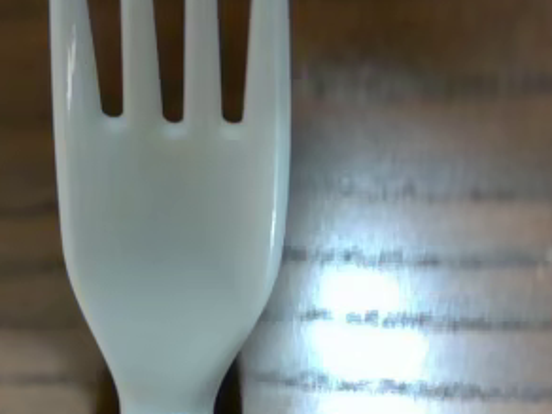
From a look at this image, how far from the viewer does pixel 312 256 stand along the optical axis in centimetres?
8.0

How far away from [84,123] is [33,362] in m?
0.039

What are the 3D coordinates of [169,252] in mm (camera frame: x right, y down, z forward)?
(-14, 6, 77)

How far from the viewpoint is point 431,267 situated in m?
0.082

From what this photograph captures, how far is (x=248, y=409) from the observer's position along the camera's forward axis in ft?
0.303

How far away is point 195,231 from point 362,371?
33 millimetres

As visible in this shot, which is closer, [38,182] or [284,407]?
[38,182]

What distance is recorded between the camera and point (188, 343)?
3.31 inches

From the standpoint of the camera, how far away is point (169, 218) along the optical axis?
75mm

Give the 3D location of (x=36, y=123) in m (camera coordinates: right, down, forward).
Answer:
(-0.028, -0.010, 0.069)

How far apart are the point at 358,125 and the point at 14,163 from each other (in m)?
0.041

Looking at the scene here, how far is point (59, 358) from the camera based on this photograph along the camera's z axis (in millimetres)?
86

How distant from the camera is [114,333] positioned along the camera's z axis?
8.2 centimetres

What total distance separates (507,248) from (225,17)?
0.148ft

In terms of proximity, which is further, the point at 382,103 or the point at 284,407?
the point at 284,407

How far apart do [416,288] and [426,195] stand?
1.4 centimetres

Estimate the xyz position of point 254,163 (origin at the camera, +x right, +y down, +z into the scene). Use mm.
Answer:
(-3, -5, 72)

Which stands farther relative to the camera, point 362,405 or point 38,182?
point 362,405

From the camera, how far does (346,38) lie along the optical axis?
0.067 metres

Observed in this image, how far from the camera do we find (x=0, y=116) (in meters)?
0.068
